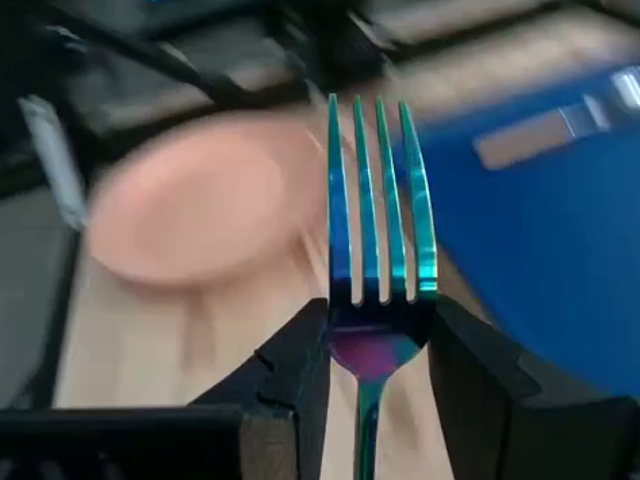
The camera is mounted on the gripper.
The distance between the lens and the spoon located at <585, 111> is 0.449 meters.
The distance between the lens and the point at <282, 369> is 0.068 meters.
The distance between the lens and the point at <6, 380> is 0.379 meters.
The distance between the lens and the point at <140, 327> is 0.382 meters.
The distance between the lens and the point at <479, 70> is 0.553 meters.
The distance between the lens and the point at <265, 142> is 0.516 meters.
